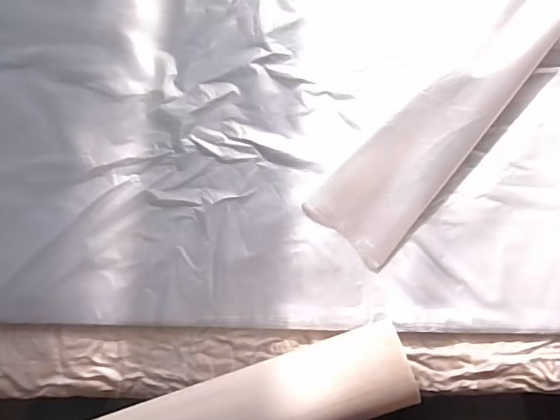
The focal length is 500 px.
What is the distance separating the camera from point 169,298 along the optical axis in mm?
289

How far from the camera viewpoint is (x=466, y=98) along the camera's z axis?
11.26 inches

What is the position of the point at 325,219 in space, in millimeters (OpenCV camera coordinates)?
(27, 6, 293)

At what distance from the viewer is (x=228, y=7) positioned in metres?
0.31

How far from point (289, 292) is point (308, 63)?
141 millimetres

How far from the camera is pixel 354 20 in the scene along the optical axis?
1.031 feet

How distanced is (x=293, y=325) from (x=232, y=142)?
114mm

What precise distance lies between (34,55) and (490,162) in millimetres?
284

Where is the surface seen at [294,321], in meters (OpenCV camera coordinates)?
(0.009, 0.064, 0.287)

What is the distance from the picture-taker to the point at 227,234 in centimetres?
29.4

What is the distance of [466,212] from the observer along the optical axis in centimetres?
29.9

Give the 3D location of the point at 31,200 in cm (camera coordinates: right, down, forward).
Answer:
(-14.3, -0.5, 29.6)

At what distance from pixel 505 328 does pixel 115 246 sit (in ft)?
0.76

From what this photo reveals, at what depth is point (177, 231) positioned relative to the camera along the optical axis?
29.3 cm

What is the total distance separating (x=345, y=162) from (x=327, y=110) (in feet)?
0.12

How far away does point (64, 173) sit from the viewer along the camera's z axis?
299mm

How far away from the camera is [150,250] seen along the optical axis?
0.29 meters

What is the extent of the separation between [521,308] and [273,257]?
15.0 cm
